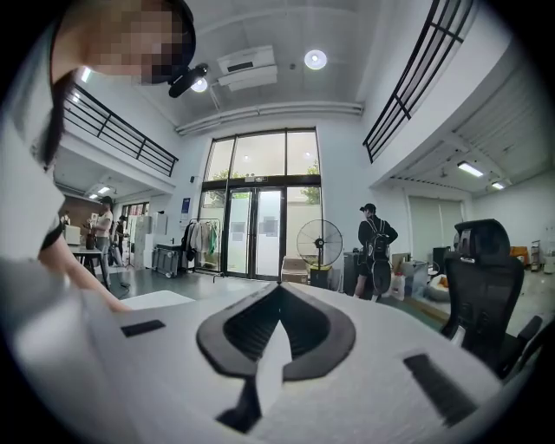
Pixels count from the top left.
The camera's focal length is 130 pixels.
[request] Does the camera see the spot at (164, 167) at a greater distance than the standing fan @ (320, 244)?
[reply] Yes
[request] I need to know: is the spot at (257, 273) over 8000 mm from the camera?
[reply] No
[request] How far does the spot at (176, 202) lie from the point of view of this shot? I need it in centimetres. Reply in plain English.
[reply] The distance from the camera to the spot at (176, 202) is 349.5 cm.
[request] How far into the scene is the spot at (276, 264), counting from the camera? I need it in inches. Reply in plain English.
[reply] Along the camera's viewing axis, the spot at (276, 264) is 123.5 in out.
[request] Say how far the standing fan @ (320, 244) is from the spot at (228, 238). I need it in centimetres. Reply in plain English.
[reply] The Euclidean distance from the standing fan @ (320, 244) to the spot at (228, 238) measures 244.4 cm.
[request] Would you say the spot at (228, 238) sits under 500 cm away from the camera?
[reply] Yes
